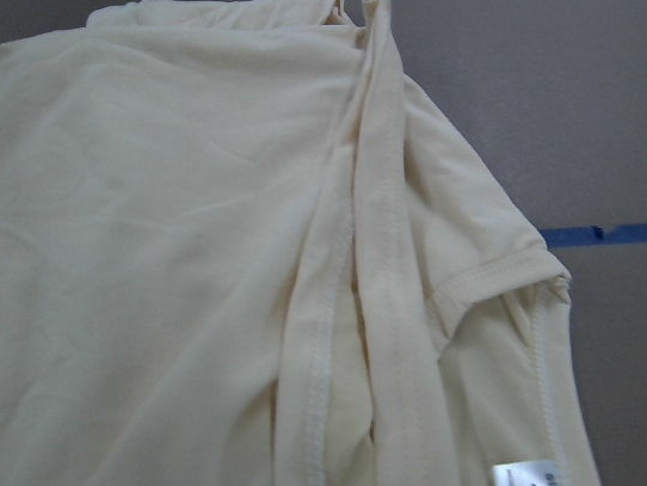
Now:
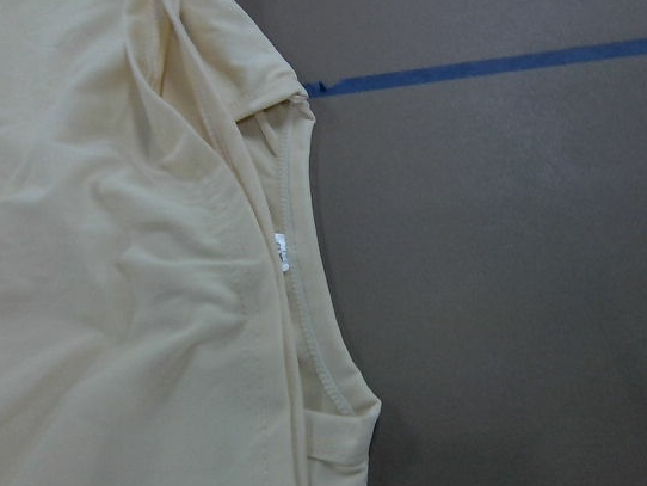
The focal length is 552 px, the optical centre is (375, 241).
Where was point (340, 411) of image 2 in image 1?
out of view
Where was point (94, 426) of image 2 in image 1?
out of view
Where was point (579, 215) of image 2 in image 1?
out of view
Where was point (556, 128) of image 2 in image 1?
out of view
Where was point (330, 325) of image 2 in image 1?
out of view
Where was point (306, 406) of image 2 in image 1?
out of view
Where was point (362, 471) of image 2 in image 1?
out of view
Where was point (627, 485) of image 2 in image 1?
out of view
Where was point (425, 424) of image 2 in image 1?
out of view
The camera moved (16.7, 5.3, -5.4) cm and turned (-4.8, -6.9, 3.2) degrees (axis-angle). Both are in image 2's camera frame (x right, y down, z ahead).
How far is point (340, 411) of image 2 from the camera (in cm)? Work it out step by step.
Same point in image 1: out of view, so can't triangulate
Depth by eye ≈ 23.4 cm
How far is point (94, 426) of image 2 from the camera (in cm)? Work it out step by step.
Same point in image 1: out of view, so can't triangulate
Depth by eye ≈ 24.1 cm
